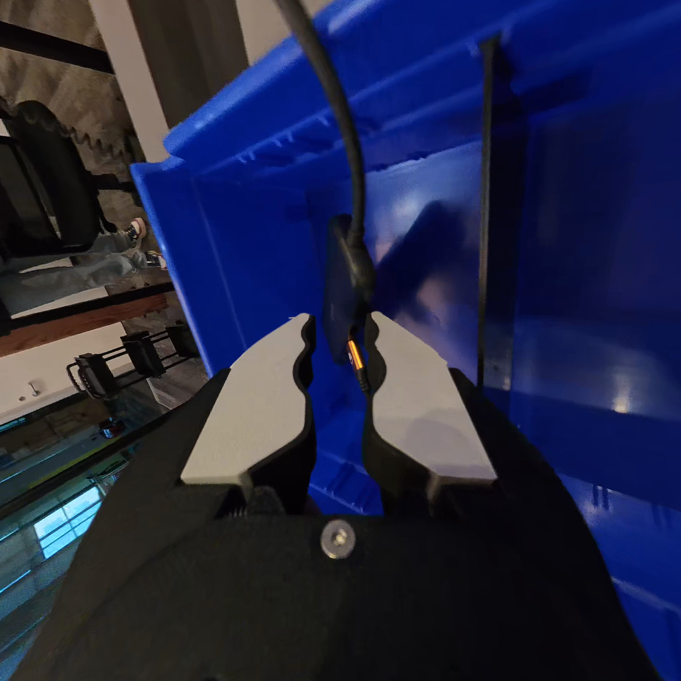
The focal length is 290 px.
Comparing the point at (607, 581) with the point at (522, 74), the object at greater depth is the point at (522, 74).
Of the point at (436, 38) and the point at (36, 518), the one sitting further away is the point at (36, 518).
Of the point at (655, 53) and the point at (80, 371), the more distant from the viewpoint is the point at (80, 371).
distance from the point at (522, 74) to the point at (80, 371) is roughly 2261 mm
